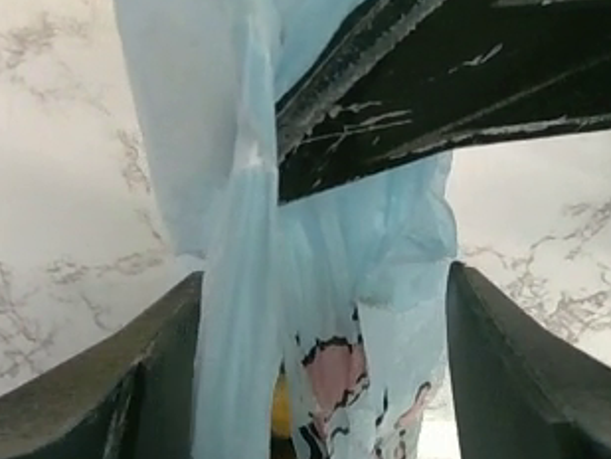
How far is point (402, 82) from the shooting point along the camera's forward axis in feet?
0.319

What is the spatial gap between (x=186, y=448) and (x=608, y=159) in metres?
0.410

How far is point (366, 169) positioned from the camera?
0.110 metres

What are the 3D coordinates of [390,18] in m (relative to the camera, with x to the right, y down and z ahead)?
(0.010, -0.025, 0.091)

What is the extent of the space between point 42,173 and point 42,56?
0.239ft

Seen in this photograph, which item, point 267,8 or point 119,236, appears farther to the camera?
point 119,236

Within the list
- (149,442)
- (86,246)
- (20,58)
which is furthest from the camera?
(20,58)

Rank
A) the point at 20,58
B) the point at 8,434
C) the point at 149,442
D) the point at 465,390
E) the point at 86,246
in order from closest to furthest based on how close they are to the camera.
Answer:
the point at 8,434, the point at 149,442, the point at 465,390, the point at 86,246, the point at 20,58

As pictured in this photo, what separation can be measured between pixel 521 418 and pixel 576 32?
54 millimetres

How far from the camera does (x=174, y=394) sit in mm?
111

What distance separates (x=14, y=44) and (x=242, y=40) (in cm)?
38.0

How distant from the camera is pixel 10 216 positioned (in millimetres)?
401

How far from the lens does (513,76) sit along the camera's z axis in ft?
0.354

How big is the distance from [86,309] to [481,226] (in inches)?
8.57

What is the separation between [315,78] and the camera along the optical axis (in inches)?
3.80

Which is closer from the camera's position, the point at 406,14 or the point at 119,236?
the point at 406,14

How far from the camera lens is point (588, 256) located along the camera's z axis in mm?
441

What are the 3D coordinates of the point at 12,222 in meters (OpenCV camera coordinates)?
(-0.149, -0.004, 0.401)

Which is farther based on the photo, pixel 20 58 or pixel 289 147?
pixel 20 58

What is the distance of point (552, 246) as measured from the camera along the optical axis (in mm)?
440

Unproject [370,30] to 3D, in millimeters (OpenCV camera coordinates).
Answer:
(8, -24, 93)

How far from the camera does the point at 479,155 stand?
45.5 centimetres

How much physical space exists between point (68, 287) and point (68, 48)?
142 millimetres
